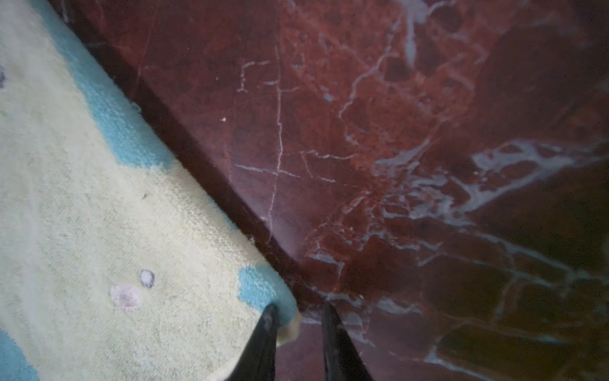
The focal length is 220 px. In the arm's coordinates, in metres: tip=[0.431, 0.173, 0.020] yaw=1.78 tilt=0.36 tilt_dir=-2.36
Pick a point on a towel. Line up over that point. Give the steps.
Towel: at (98, 214)
Where the gripper would land: (295, 308)
Error right in the picture: about -0.098 m
Error up in the picture: about 0.037 m
Picture right, in the arm's axes = (cos(yaw), sin(yaw)) = (cos(1.78), sin(1.78)) = (-0.208, 0.978)
Picture up, in the arm's axes = (-sin(yaw), cos(yaw)) = (-0.978, -0.208)
Move = error right * picture right + error up * picture up = -0.098 * (-0.208, 0.978) + 0.037 * (-0.978, -0.208) = (-0.016, -0.104) m
Target = tip + move = (0.431, 0.173) + (-0.016, -0.104) = (0.415, 0.069) m
Length of the move = sqrt((-0.016)^2 + (-0.104)^2) = 0.105 m
Lined up before the move (within 0.02 m)? 0.105 >= 0.02, so no
